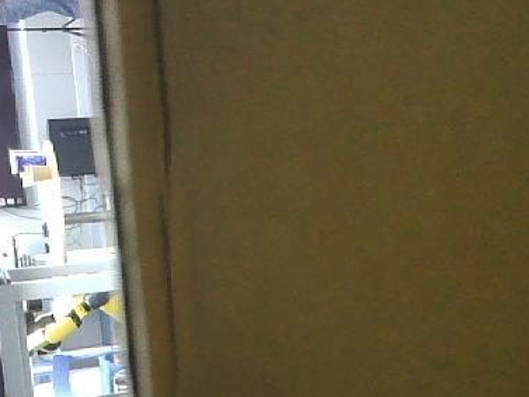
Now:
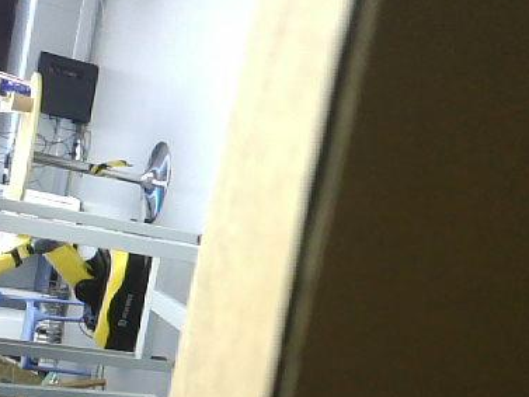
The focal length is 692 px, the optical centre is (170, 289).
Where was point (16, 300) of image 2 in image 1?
[88, 359]
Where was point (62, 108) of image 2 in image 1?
[81, 166]
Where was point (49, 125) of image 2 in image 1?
[75, 185]
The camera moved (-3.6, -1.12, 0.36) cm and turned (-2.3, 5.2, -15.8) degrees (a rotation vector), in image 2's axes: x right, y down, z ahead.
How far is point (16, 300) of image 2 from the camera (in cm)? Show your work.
Match in image 1: (88, 359)
Lens distortion: small
Without the rotation = (88, 359) rotated by (2.3, -5.2, 15.8) degrees = (12, 298)
Disparity in x = 12 − 16 = -4 px, too small to triangulate
Depth by eye ≈ 596.5 cm
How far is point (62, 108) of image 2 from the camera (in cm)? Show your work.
Match in image 1: (81, 166)
Lens distortion: small
Without the rotation = (81, 166) rotated by (2.3, -5.2, 15.8) degrees = (58, 107)
Disparity in x = 58 − 62 = -4 px, too small to triangulate
Depth by eye ≈ 608.5 cm
